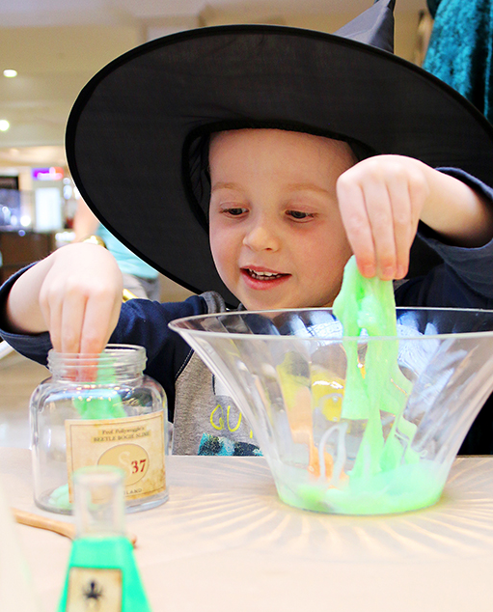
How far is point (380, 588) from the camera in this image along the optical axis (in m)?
0.38

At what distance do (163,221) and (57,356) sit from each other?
55 centimetres

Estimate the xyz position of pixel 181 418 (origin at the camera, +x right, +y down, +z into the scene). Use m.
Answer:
(-0.09, 0.16, 0.98)

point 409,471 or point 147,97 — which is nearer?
point 409,471

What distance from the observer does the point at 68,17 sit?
5.45m

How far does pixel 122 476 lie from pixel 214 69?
60 centimetres

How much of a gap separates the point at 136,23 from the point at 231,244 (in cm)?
519

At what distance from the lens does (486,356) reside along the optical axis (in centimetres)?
54

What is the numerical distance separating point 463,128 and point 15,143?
482 inches

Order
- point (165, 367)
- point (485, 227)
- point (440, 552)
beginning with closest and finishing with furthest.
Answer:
point (440, 552), point (485, 227), point (165, 367)

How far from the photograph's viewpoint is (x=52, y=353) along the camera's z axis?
1.83 ft

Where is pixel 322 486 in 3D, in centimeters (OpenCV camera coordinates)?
(6, 14, 53)

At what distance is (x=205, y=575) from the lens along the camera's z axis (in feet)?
1.30

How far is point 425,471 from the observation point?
55 cm

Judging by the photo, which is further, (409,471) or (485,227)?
(485,227)

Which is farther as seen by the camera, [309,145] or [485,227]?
[309,145]

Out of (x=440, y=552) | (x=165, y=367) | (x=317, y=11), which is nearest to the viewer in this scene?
(x=440, y=552)

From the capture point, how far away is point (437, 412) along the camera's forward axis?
22.1 inches

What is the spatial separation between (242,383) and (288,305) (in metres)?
0.37

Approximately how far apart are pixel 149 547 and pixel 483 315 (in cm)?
40

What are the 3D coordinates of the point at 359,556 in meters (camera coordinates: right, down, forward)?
(0.07, 0.16, 0.43)

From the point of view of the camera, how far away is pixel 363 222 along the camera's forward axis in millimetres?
539

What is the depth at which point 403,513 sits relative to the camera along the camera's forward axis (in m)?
0.53
